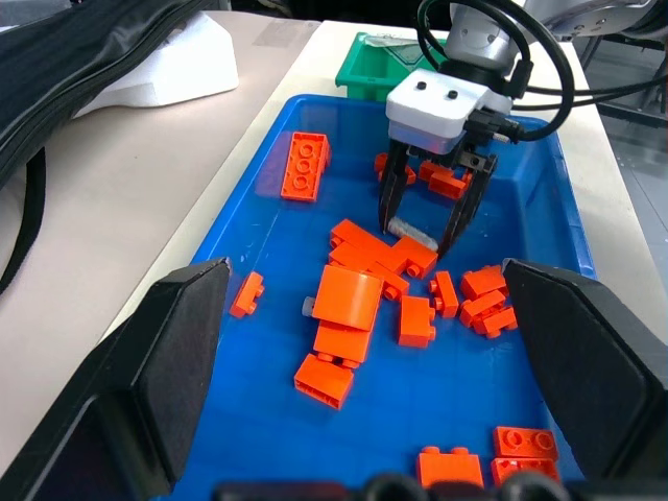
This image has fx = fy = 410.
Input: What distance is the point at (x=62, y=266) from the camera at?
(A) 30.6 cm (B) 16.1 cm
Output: (A) 30.6 cm
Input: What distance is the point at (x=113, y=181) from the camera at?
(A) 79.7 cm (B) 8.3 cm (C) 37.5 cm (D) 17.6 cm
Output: (C) 37.5 cm
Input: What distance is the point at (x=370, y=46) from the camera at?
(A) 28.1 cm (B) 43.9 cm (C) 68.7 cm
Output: (B) 43.9 cm
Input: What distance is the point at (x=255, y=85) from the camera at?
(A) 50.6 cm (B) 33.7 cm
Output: (A) 50.6 cm
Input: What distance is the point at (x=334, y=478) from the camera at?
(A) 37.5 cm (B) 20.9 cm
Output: (B) 20.9 cm
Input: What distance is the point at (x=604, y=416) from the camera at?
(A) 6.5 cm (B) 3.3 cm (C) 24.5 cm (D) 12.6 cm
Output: (A) 6.5 cm
